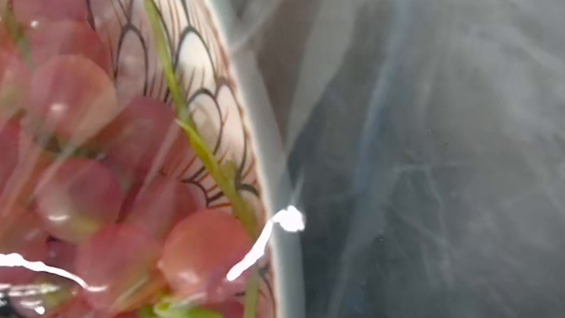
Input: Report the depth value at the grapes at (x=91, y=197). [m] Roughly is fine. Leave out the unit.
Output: 0.10
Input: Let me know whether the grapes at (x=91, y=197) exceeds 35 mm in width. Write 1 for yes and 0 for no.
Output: 0
